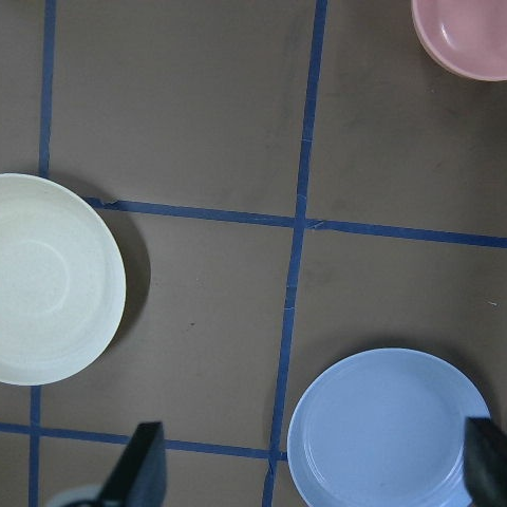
Q: Say the depth of the pink plate near (482, 39). Round it. Don't use digits.
A: forty-three centimetres
Q: How far left or right should I steer the arm to line up with the pink plate near (482, 39)? Round it. Don't use digits.
A: seventeen centimetres right
Q: Is the blue plate near (376, 428) right of the gripper or left of it?
A: right
